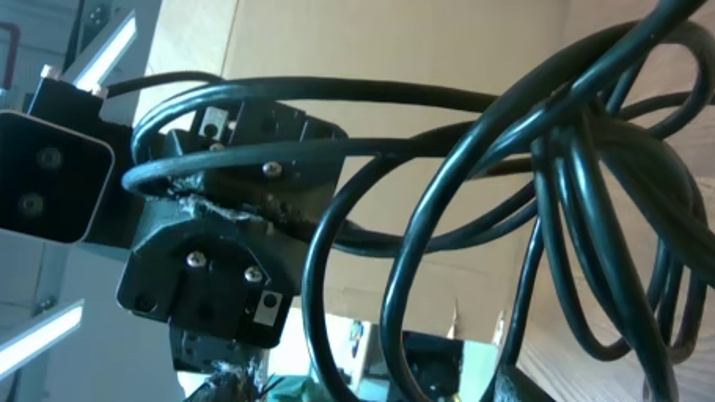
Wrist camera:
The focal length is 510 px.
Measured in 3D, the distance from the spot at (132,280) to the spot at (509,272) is 98.6 centimetres.
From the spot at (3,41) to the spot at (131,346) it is 223.6 centimetres.
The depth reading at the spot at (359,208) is 107.0 centimetres.
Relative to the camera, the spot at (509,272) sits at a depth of 108.1 centimetres.
